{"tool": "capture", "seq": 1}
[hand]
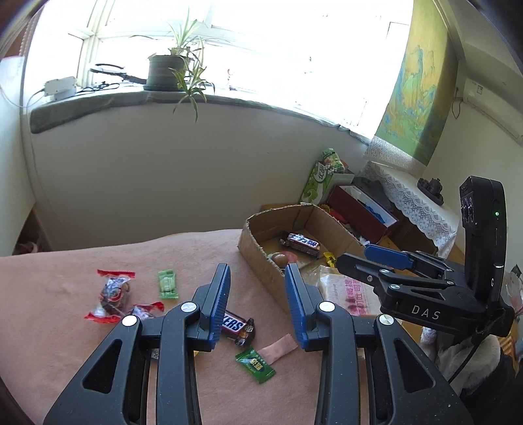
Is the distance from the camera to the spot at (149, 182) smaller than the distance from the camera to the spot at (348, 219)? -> yes
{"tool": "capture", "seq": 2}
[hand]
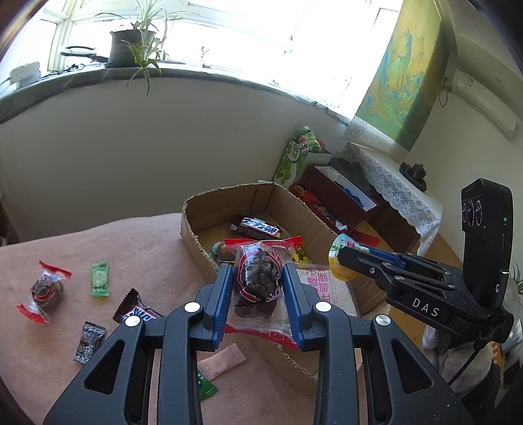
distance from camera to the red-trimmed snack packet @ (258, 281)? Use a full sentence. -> The camera is separated from the red-trimmed snack packet @ (258, 281) by 106 millimeters.
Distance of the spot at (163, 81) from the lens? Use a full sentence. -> The camera sees the spot at (163, 81) at a depth of 412 millimeters.
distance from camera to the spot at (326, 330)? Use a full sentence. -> The distance from the camera to the spot at (326, 330) is 66 millimeters.
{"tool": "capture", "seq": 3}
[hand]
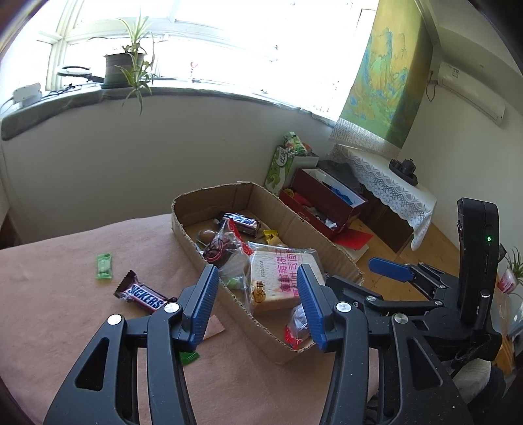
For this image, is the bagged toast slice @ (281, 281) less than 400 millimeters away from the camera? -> yes
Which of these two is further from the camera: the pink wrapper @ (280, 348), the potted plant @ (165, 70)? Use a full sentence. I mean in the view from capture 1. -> Measured from the camera, the farther of the pink wrapper @ (280, 348) and the potted plant @ (165, 70) is the potted plant.
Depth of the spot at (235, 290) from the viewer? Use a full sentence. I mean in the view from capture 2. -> In camera coordinates, the spot at (235, 290) has a depth of 109 millimeters.
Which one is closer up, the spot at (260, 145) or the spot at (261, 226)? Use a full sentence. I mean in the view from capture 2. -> Of the spot at (260, 145) and the spot at (261, 226), nearest the camera position is the spot at (261, 226).
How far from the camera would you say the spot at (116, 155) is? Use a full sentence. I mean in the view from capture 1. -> The spot at (116, 155) lies at roughly 476 millimeters from the camera.
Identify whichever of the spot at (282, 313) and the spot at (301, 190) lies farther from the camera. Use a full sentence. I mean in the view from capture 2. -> Of the spot at (282, 313) and the spot at (301, 190), the one sitting further away is the spot at (301, 190).
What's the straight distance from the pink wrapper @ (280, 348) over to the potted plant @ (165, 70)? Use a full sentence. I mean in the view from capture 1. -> distance from the pink wrapper @ (280, 348) to the potted plant @ (165, 70) is roughly 680 millimeters
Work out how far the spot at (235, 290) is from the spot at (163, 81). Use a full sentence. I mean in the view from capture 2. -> The 3D distance between the spot at (235, 290) and the spot at (163, 81) comes to 569 millimeters.
